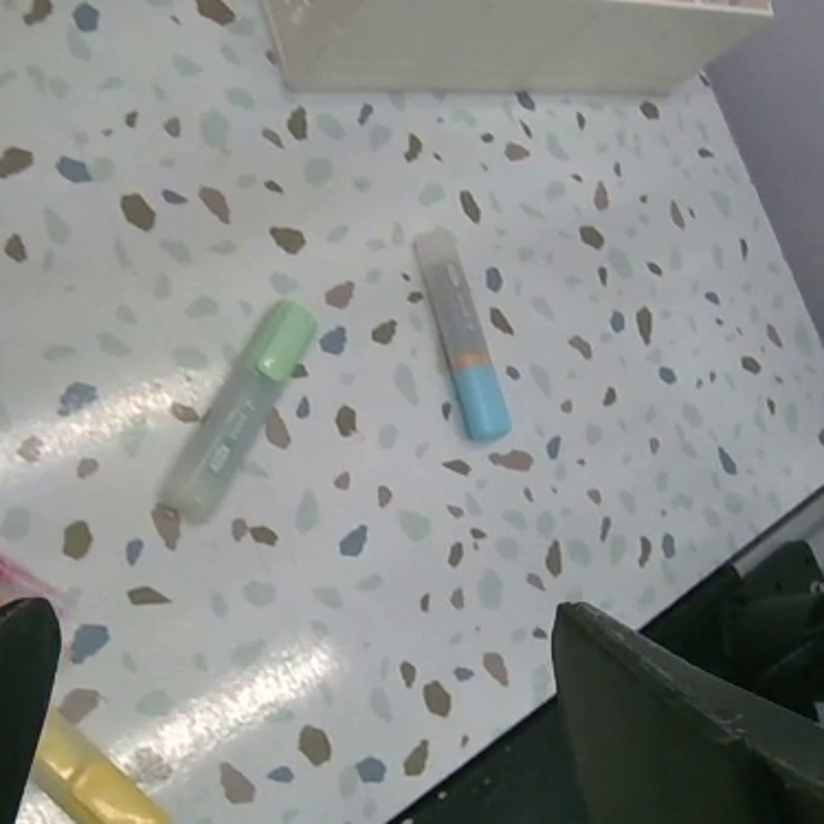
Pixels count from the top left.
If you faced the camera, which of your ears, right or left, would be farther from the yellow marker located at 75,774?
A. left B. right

A

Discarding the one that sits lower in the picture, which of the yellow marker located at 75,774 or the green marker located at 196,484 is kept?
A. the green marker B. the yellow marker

A

